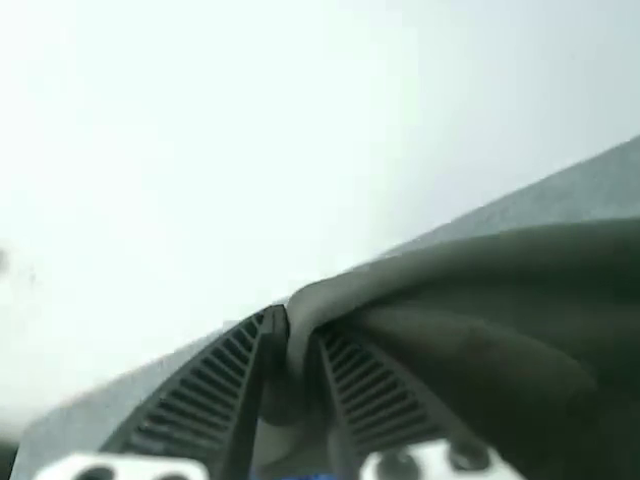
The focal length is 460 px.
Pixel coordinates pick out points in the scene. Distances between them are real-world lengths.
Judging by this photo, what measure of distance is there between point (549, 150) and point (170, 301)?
49.2 centimetres

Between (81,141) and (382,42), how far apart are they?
31.0cm

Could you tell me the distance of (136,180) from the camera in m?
0.48

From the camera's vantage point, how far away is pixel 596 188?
53.0 centimetres

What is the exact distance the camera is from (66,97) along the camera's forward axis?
43.4 cm

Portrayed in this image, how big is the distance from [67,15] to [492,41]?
398mm

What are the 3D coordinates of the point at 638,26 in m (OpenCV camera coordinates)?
(0.328, -0.219, 0.471)

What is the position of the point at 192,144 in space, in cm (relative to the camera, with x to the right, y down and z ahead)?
(-13.0, -9.7, 47.1)

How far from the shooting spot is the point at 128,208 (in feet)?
1.64

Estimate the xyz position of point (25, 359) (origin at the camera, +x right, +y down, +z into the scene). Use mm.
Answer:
(-381, 155, 596)

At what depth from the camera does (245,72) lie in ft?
1.46

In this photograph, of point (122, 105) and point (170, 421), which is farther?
point (122, 105)

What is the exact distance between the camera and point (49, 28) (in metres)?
0.41

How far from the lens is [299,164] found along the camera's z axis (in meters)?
0.50

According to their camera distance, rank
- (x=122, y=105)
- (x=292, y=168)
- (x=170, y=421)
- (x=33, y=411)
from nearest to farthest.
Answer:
(x=170, y=421), (x=122, y=105), (x=292, y=168), (x=33, y=411)

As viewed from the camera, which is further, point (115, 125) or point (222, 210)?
point (222, 210)

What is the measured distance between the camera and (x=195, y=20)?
0.42 m

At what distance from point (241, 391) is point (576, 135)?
557 mm

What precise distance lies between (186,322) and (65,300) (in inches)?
5.68

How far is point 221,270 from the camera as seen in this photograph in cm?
56.4

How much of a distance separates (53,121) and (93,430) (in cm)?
37.4

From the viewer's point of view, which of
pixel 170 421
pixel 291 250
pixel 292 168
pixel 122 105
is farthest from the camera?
pixel 291 250

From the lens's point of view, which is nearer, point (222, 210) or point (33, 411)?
point (222, 210)
